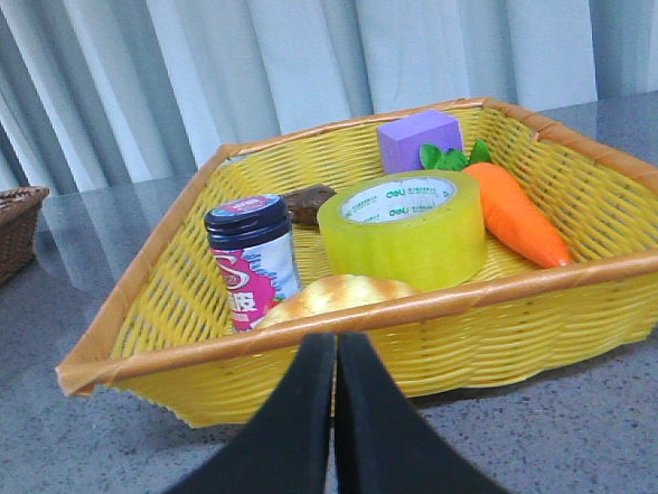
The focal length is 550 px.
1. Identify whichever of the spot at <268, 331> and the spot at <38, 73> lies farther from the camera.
spot at <38, 73>
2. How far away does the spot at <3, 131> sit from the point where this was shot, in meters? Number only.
0.734
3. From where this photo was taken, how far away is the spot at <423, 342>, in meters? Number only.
0.229
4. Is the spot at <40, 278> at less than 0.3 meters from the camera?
nope
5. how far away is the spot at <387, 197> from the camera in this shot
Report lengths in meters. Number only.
0.406
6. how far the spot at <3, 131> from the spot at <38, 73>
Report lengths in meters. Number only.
0.097
